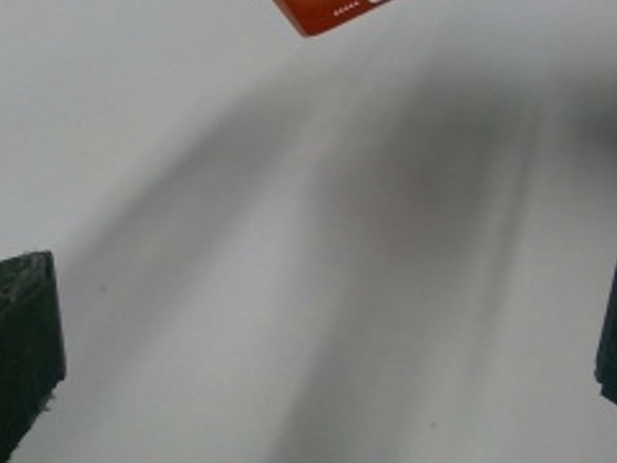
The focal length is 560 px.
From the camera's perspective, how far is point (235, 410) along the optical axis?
0.18 metres

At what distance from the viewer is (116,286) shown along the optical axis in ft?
0.67

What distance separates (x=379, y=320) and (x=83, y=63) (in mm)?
206

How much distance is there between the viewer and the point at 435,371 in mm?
201

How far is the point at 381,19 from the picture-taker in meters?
0.35

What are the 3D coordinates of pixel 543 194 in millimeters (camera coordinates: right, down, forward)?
(111, -18, 269)

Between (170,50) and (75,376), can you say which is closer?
(75,376)

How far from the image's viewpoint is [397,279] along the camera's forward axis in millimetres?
225

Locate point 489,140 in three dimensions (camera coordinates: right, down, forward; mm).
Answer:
(92, -47, 291)

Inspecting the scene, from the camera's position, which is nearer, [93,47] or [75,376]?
[75,376]

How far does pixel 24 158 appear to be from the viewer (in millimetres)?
241

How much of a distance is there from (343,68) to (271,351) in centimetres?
18.2

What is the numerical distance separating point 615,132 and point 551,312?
5.42 inches

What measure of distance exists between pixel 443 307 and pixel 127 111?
0.17 m

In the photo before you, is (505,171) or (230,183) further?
(505,171)

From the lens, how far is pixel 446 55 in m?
0.34

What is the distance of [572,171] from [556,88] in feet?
0.23

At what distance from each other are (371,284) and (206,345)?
6.9 cm

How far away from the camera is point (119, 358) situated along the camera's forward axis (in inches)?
7.36

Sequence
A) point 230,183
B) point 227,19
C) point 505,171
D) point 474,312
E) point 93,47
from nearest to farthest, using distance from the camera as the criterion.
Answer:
1. point 474,312
2. point 230,183
3. point 505,171
4. point 93,47
5. point 227,19

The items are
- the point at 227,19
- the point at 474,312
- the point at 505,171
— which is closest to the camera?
the point at 474,312

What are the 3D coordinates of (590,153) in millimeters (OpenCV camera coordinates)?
(145, -40, 295)

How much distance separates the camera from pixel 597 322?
0.22 meters
